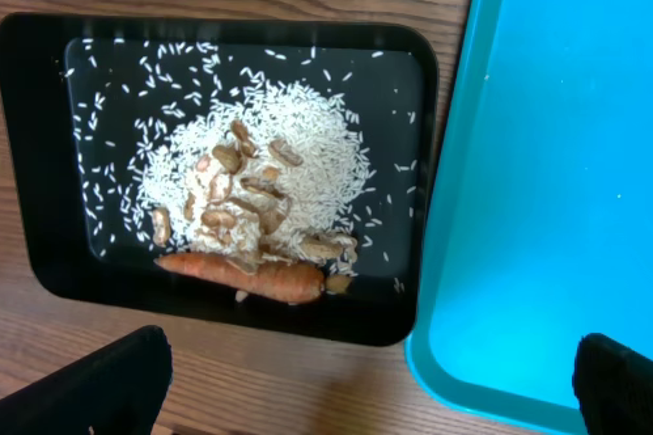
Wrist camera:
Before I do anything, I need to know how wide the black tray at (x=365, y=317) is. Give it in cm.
19.1
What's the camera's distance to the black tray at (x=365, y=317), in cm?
29.2
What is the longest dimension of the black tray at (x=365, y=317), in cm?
27.2
